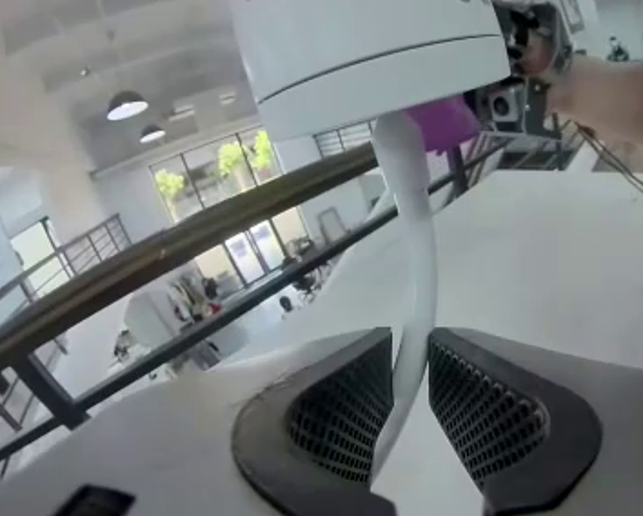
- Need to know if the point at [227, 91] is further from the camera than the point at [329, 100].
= yes
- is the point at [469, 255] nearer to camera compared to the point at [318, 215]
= yes
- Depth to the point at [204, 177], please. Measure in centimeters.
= 706
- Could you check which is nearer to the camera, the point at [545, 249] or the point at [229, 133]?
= point at [545, 249]
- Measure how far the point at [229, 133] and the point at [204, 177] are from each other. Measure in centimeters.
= 134
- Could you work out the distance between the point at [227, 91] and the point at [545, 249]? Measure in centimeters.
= 732
